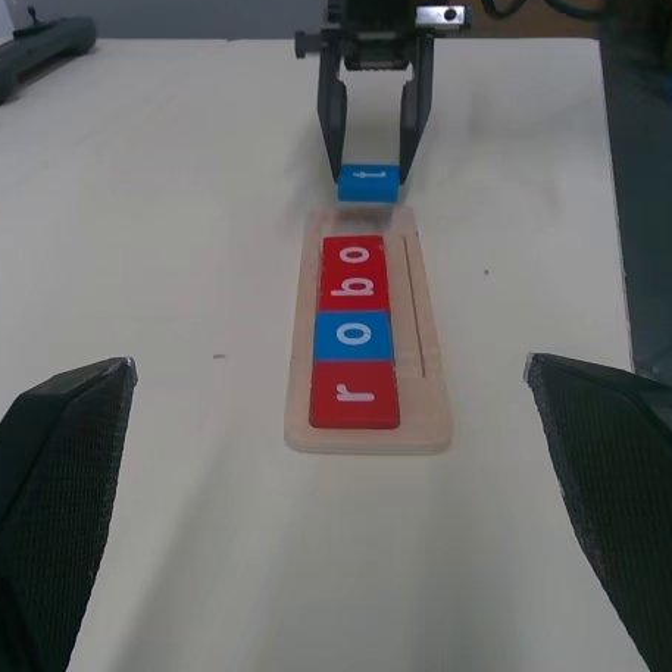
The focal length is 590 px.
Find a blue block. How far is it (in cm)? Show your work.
Pixel: (347, 334)
Opposite edges: (314, 337), (389, 335)
Span in pixels = sqrt((389 - 314)**2 + (337 - 335)**2) = 75 px
Real span ~ 3.1 cm
Distance from the camera = focal length * real span / span in pixels = 590 * 3.1 / 75 = 24.4 cm
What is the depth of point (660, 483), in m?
0.067
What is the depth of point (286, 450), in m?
0.211
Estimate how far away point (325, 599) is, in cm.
16.9
